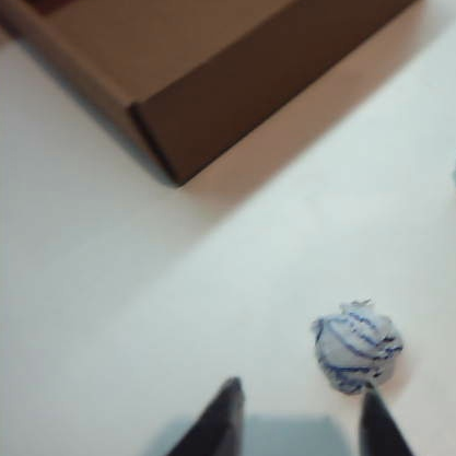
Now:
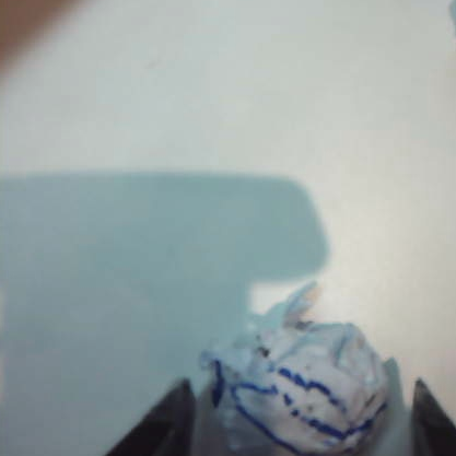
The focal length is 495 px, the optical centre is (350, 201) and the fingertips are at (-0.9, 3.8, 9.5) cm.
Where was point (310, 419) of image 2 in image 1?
[361, 334]
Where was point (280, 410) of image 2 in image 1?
[348, 329]
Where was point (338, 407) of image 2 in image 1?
[374, 330]
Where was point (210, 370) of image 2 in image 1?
[316, 329]
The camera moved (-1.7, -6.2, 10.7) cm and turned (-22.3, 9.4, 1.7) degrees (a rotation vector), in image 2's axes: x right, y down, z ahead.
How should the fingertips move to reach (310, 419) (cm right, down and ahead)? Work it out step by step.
Match in image 1: (361, 334)
Lens distortion: small
Corrected for the turn = (361, 334) rotated by (22.3, -9.4, -1.7) degrees = (280, 139)
Disparity in y = 139 − 419 = -280 px
Pixels from centre = 139 − 201 = -62 px
Depth = (focal length × move down − pixels from centre × move ahead) / disparity = (495 × (-6.2) − (-62) × 10.7) / (-280) = (-3069 − (-663.4)) / (-280) = -2405.6 / (-280) = 8.6 cm
Right of the camera = (x − centre x) × depth / focal length = (310 − 350) × 8.6 / 495 = -0.7 cm
Down from the camera = (y − centre y) × depth / focal length = (419 − 201) × 8.6 / 495 = 3.8 cm
Offset = (right, down, depth) − fingertips = (-0.7, 3.8, 8.6) − (-0.9, 3.8, 9.5) = (0.2, 0.0, -0.9) cm
Is that point where the fingertips would close? yes
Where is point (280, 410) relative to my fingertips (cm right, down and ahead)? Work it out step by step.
Match in image 1: (348, 329)
Lens distortion: small
Corrected for the turn = (348, 329) rotated by (22.3, -9.4, -1.7) degrees = (267, 134)
Disparity in y = 134 − 410 = -276 px
Pixels from centre = 134 − 201 = -67 px
Depth = (focal length × move down − pixels from centre × move ahead) / disparity = (495 × (-6.2) − (-67) × 10.7) / (-276) = (-3069 − (-716.9)) / (-276) = -2352.1 / (-276) = 8.5 cm
Right of the camera = (x − centre x) × depth / focal length = (280 − 350) × 8.5 / 495 = -1.2 cm
Down from the camera = (y − centre y) × depth / focal length = (410 − 201) × 8.5 / 495 = 3.6 cm
Offset = (right, down, depth) − fingertips = (-1.2, 3.6, 8.5) − (-0.9, 3.8, 9.5) = (-0.3, -0.2, -1.0) cm
Is that point where the fingertips would close? yes
